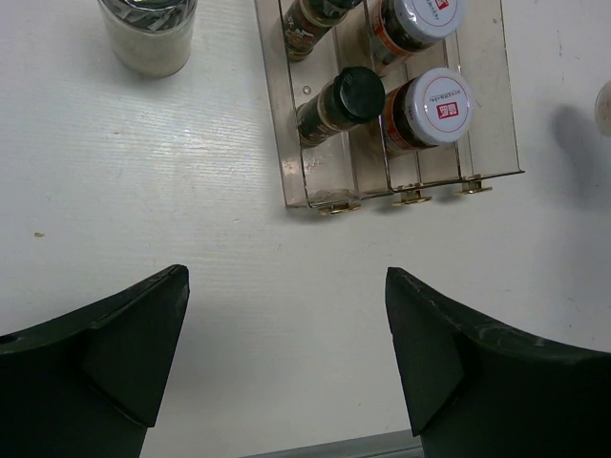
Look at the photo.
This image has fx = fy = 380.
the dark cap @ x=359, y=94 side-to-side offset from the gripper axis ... Right 4.7 centimetres.
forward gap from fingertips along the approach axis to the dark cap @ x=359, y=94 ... 16.1 centimetres.
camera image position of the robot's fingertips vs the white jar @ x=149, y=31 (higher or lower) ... Lower.
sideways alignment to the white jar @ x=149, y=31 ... Left 9.2 centimetres.
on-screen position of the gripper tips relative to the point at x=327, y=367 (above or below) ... Above.
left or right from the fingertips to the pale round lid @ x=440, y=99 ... Right.
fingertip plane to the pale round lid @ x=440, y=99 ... 19.2 centimetres.
